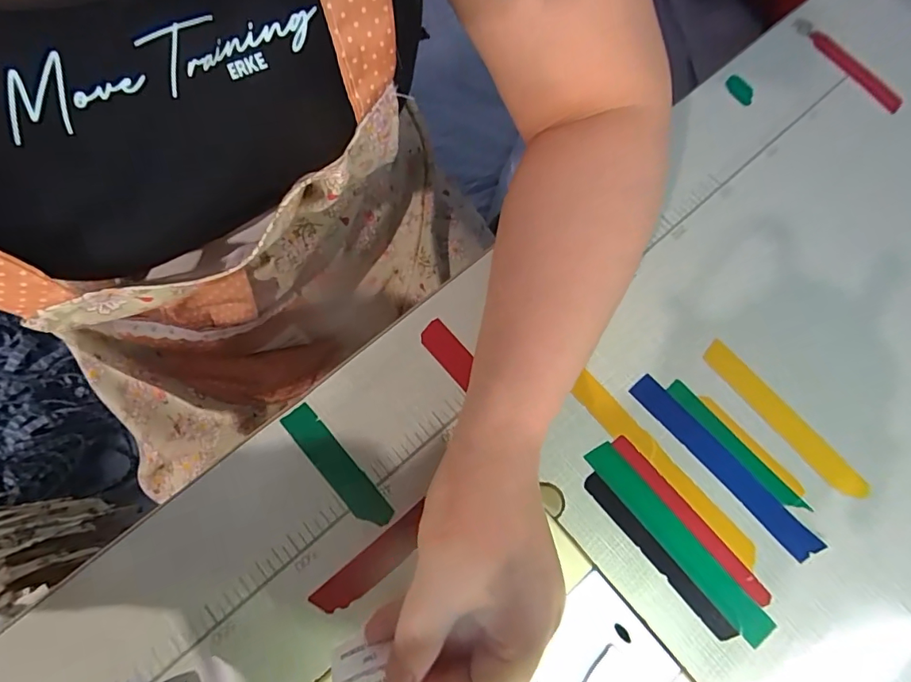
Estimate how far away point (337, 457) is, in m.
0.260
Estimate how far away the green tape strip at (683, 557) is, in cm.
25.8
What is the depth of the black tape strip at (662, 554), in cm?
25.5
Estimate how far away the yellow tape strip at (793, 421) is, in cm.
27.3
